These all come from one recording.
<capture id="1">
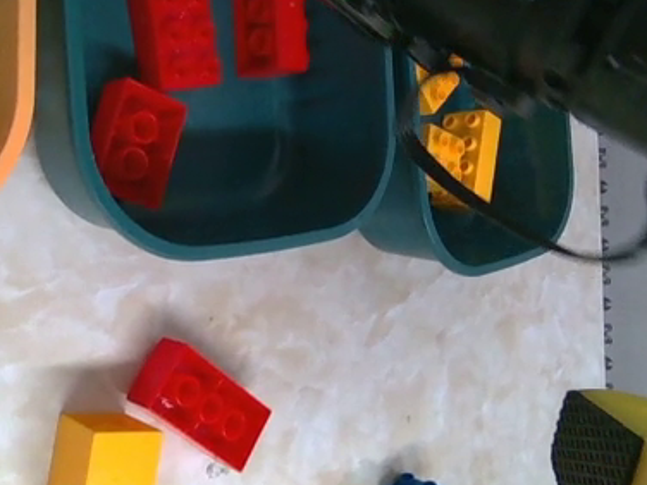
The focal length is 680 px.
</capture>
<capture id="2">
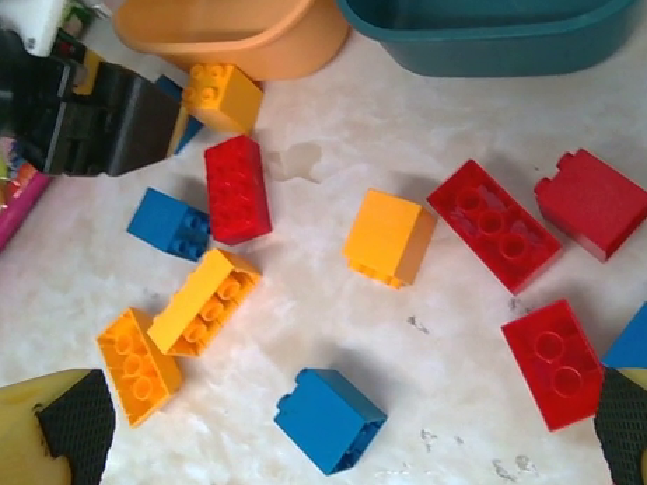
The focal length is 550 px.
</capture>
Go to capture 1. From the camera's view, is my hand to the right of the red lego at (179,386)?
Yes.
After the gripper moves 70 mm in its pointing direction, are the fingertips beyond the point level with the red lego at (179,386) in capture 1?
No.
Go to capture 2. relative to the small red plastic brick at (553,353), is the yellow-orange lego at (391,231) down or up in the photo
Up.
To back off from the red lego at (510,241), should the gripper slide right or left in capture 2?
Left.
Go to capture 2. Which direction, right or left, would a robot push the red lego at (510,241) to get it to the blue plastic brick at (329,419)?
Left.
